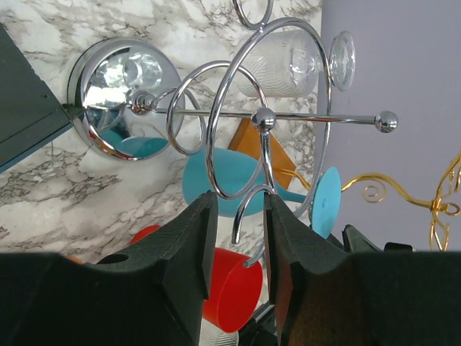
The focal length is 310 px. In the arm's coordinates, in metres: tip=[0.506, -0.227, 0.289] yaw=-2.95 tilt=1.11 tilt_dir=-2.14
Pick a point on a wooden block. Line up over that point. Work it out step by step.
Wooden block: at (245, 141)
Spot straight below the gripper: (28, 154)
Gap right in the image ~ 0.329 m
Gap up in the image ~ -0.015 m (measured in the arm's xy plane; from this camera angle, the point appears above the landing spot)
Image right, in the arm's axes = (cos(yaw), sin(yaw)) = (cos(-2.95), sin(-2.95)) = (-0.982, -0.190)
Image up, in the arm's axes = (-sin(yaw), cos(yaw)) = (0.190, -0.982)
Move = gap right * image right + gap up * image up = 0.329 * (-0.982, -0.190) + (-0.015) * (0.190, -0.982) = (-0.326, -0.048) m
New position = tip + move = (0.506, -0.227) + (-0.326, -0.048) = (0.180, -0.275) m
Length of the move = sqrt((-0.326)**2 + (-0.048)**2) = 0.330 m
Lined up before the move (within 0.02 m)? 0.330 >= 0.02, so no
